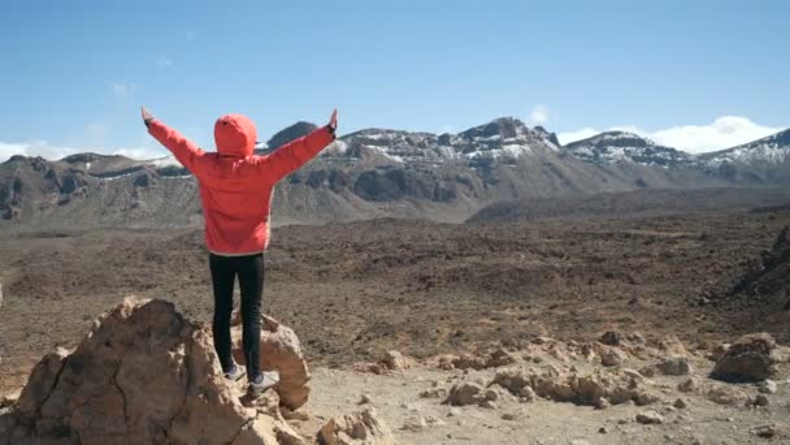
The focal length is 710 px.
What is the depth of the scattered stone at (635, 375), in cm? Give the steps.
Edges: (622, 369), (648, 379)
Physical size ≈ 33.0 cm
Size in the image = √((648 − 622)² + (379 − 369)²) = 28 px
Distance = focal length × physical size ÷ size in the image = 710 × 33.0 ÷ 28 = 836.8 cm
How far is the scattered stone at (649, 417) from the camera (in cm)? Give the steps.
Edges: (635, 418), (664, 418)
Physical size ≈ 27.2 cm
Size in the image = 664 − 635 = 29 px
Distance = focal length × physical size ÷ size in the image = 710 × 27.2 ÷ 29 = 665.9 cm
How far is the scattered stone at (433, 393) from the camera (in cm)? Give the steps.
Edges: (418, 393), (448, 392)
Physical size ≈ 34.1 cm
Size in the image = √((448 − 418)² + (393 − 392)²) = 30 px
Distance = focal length × physical size ÷ size in the image = 710 × 34.1 ÷ 30 = 807.0 cm
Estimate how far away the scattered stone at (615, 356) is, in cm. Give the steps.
Edges: (600, 356), (627, 356)
Physical size ≈ 38.5 cm
Size in the image = 627 − 600 = 27 px
Distance = focal length × physical size ÷ size in the image = 710 × 38.5 ÷ 27 = 1012.4 cm
